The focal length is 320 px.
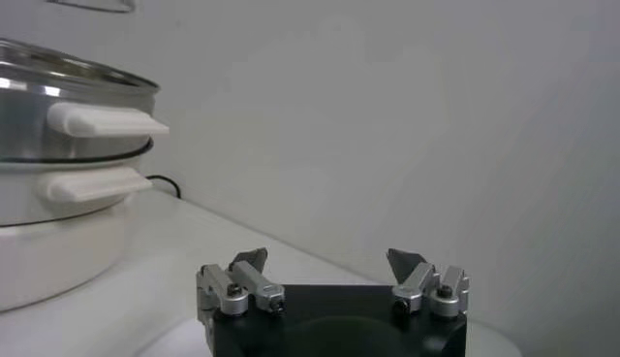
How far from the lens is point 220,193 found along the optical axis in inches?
24.05

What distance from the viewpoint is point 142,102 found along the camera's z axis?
32.0cm

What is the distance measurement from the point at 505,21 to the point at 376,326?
460 mm

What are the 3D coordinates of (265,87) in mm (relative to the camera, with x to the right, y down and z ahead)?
(-83, -160, 553)

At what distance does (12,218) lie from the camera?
25.2 cm

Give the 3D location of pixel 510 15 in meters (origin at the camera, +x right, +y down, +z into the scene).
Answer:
(0.262, -0.220, 0.420)

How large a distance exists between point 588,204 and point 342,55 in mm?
403

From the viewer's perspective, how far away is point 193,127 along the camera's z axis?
610 mm

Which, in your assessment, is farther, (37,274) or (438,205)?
(438,205)

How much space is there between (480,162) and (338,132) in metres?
0.217

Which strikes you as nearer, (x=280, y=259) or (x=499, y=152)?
(x=499, y=152)

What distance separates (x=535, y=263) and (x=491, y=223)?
0.081 m

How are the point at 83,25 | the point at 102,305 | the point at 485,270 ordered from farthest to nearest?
the point at 83,25, the point at 485,270, the point at 102,305

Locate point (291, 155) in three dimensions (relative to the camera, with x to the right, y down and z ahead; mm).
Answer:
(-39, -42, 554)

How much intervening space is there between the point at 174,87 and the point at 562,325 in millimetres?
755

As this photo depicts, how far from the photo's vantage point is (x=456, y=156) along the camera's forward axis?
467 mm

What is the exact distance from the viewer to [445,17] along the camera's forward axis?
446 mm

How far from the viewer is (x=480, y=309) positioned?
48.9 centimetres

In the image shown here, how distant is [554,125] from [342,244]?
0.353m

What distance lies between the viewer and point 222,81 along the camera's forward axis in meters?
0.579

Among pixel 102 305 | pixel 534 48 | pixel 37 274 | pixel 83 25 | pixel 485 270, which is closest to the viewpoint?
pixel 37 274

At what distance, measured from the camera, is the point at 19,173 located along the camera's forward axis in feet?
0.791

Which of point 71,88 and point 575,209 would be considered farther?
point 575,209
